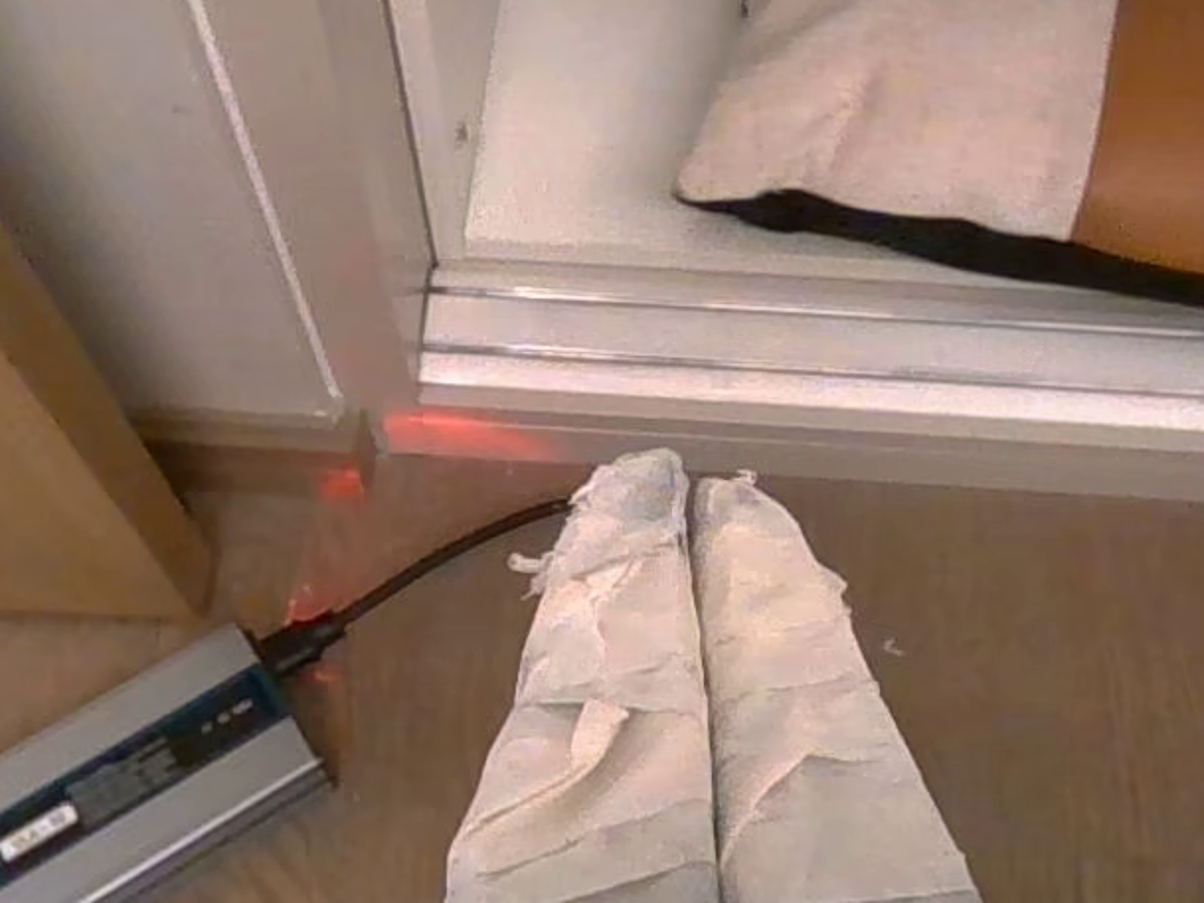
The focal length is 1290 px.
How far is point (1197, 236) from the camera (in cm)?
65.7
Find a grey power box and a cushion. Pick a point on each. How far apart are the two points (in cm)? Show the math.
Grey power box: pixel (176, 763), depth ≈ 67.1 cm
Cushion: pixel (1080, 82), depth ≈ 66.0 cm
Difference across the image ≈ 58.8 cm
Depth difference = 67.1 - 66.0 = 1.1 cm
Straight-line distance = sqrt(difference across the image^2 + depth difference^2) = sqrt(58.8^2 + 1.1^2) = 58.8 cm
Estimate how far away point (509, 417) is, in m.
0.769
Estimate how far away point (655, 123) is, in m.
0.819
